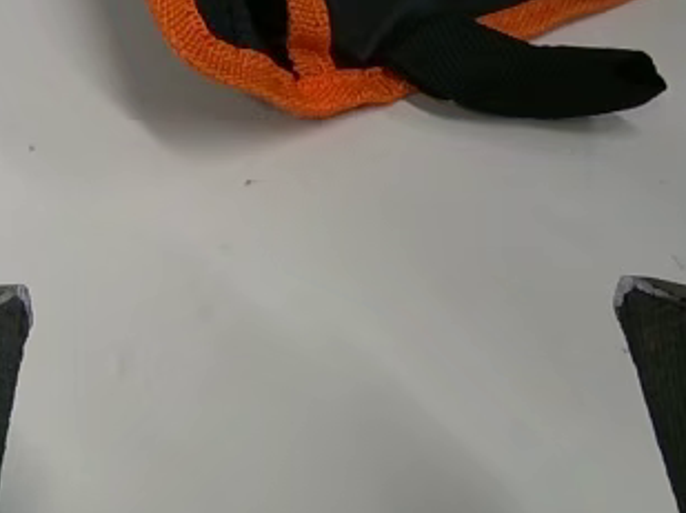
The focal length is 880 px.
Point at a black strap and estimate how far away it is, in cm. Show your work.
Pixel: (469, 65)
Endpoints: (380, 46), (652, 99)
Size in the image = √((652 - 380)² + (99 - 46)²) = 277 px
Real size ≈ 5.9 cm
Depth = focal length × real size / size in the image = 880 × 5.9 / 277 = 18.7 cm
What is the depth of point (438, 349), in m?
0.153
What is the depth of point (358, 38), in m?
0.194
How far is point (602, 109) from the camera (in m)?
0.189
